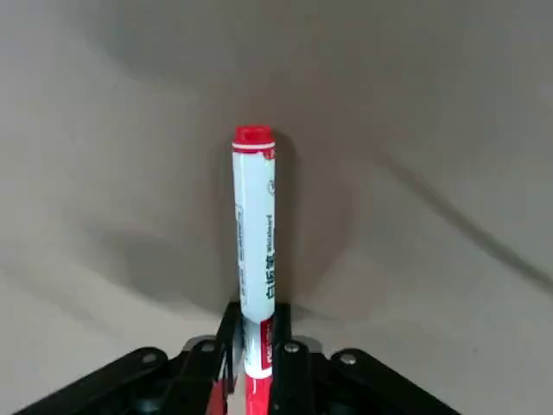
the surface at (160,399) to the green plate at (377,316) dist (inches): Green plate not visible
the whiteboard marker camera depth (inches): 4.6
